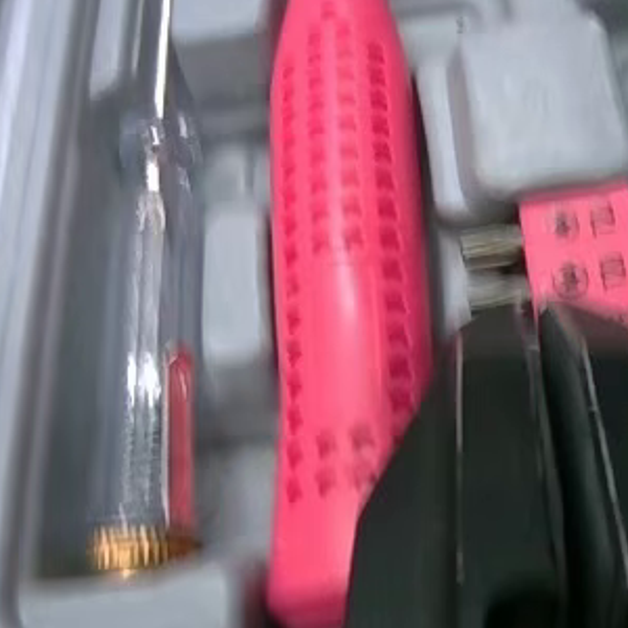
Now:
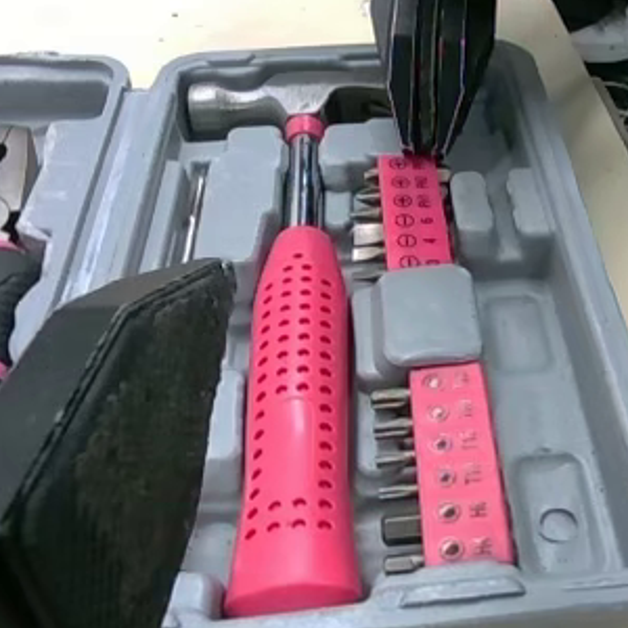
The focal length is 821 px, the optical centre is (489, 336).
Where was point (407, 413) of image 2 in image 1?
[519, 273]
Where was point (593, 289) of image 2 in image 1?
out of view
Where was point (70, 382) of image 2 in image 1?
on the gripper
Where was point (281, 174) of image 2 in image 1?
out of view
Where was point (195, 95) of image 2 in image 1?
out of view
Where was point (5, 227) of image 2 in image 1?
out of view
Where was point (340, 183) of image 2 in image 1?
out of view
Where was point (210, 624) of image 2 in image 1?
out of view
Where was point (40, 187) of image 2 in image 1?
out of view
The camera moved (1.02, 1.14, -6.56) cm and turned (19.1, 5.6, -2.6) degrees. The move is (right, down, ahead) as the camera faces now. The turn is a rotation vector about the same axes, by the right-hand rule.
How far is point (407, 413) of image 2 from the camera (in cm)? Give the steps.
Match in image 1: (519, 273)
Lens distortion: small
Without the rotation = (519, 273) rotated by (-19.1, -5.6, 2.6) degrees = (434, 551)
Disparity in y = 551 − 413 = 138 px
Pixels from centre = 551 − 336 = 215 px
Depth = (focal length × move down − pixels from centre × move ahead) / disparity = (821 × 1.14 − 215 × (-6.56)) / 138 = (935.94 − (-1410.4)) / 138 = 2346.34 / 138 = 17.0 cm
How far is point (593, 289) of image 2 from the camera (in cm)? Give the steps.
Match in image 1: out of view, so can't triangulate
Depth ≈ 18.8 cm
